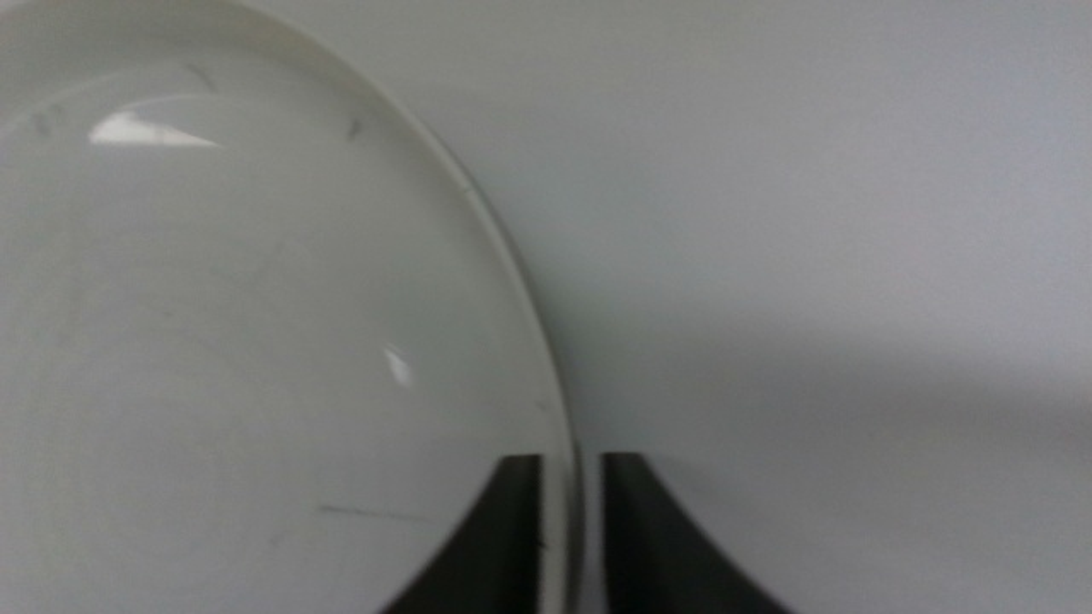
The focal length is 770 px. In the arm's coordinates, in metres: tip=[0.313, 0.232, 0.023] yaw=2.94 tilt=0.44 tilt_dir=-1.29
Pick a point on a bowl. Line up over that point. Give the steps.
Bowl: pixel (241, 343)
Spot straight below the gripper: (593, 503)
Offset right in the picture ≈ -0.067 m
Offset up in the picture ≈ 0.026 m
Picture right, in the arm's axes = (cos(yaw), sin(yaw)) = (cos(2.94), sin(2.94)) = (-0.980, 0.200)
Picture up, in the arm's axes = (-sin(yaw), cos(yaw)) = (-0.200, -0.980)
Move = offset right × picture right + offset up × picture up = -0.067 × (-0.980, 0.200) + 0.026 × (-0.200, -0.980) = (0.060, -0.039) m
Target = tip + move = (0.313, 0.232) + (0.060, -0.039) = (0.373, 0.193) m
Length of the move = √(0.060² + (-0.039)²) = 0.072 m
Lined up before moving (within 0.02 m)? 0.072 ≥ 0.02, so no
